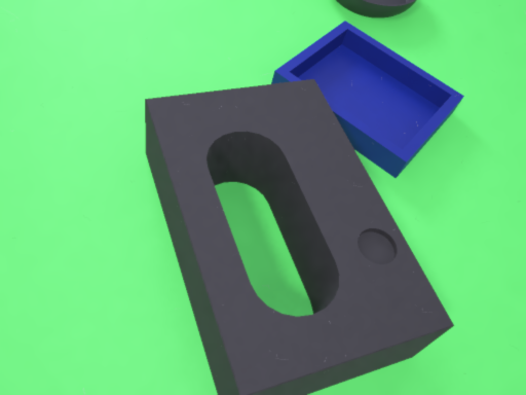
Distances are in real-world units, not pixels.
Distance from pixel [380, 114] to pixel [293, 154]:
0.13m
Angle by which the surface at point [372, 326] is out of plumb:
90°
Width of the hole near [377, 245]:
0.02m
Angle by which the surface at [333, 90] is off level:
0°
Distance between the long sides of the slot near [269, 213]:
0.05m
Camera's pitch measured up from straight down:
37°
